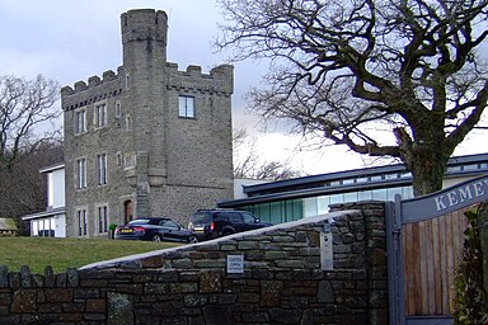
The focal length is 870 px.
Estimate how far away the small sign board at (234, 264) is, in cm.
1256.2
